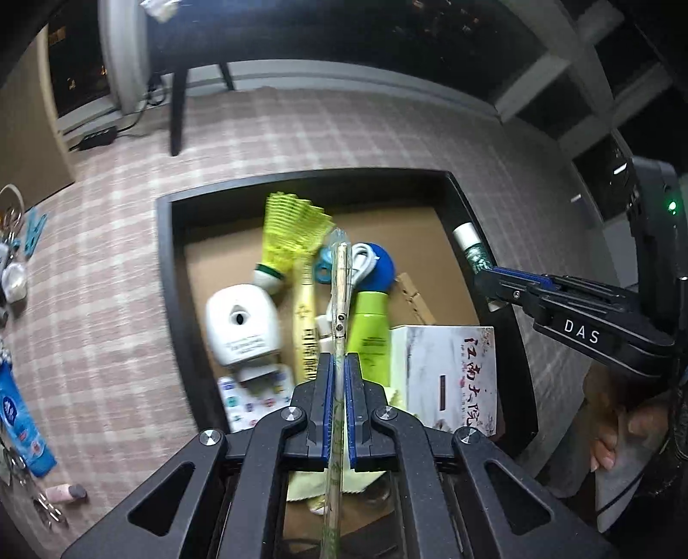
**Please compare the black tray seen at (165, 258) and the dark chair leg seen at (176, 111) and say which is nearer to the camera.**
The black tray.

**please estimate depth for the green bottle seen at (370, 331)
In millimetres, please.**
Around 219 millimetres.

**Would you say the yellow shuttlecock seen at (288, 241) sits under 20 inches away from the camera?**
Yes.

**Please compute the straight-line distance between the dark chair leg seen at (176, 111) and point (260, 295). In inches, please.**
Around 9.9 inches.

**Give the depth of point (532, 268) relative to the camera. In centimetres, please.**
Around 39.1 centimetres.

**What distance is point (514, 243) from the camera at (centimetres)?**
Around 38.6 centimetres.

